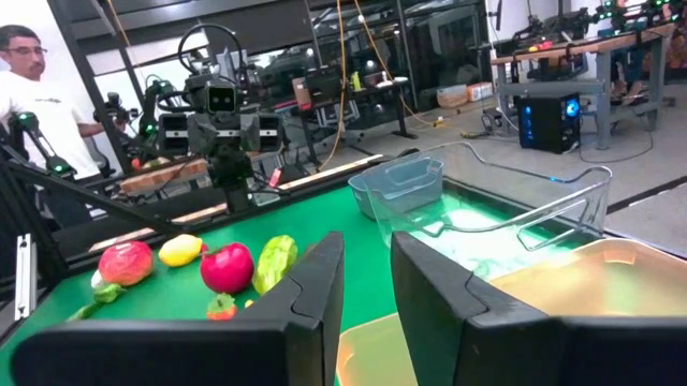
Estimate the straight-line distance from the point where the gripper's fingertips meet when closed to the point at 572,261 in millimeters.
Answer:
246

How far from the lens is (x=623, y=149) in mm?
2143

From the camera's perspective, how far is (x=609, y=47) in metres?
1.940

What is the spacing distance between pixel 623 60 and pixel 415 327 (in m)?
2.949

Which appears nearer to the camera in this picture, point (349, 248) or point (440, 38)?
point (349, 248)

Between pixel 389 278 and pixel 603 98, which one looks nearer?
pixel 389 278

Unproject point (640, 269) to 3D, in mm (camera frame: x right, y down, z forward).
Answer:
(232, 61, 268)

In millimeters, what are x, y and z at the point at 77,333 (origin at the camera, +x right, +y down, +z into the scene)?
(-26, 14, 34)

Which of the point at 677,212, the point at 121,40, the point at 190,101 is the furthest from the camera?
the point at 121,40

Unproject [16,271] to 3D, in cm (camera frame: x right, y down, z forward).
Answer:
(-60.2, 14.9, 64.1)

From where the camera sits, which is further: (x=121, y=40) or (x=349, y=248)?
(x=121, y=40)

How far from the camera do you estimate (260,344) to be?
0.110 feet

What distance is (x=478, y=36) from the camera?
3.226 meters

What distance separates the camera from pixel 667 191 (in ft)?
5.255

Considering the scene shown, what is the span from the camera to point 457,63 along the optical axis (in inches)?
129.27

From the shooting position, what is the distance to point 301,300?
0.210 feet

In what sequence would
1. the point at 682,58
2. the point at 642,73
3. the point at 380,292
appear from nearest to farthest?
1. the point at 380,292
2. the point at 642,73
3. the point at 682,58

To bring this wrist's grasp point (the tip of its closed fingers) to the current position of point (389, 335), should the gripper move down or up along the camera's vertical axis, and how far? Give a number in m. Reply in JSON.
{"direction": "down", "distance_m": 0.089}

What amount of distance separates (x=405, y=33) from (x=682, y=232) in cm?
245.9

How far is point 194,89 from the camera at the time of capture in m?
0.586

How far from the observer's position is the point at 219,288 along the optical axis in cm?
44.6

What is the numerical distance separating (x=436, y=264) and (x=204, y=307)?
441 millimetres

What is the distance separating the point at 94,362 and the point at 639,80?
3061 millimetres

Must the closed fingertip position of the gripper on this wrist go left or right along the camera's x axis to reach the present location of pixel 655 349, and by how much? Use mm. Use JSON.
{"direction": "right", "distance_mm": 22}

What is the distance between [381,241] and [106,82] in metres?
2.046

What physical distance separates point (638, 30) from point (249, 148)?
2.448 m

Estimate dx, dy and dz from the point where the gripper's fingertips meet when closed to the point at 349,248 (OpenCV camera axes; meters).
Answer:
(0.001, 0.064, 0.400)
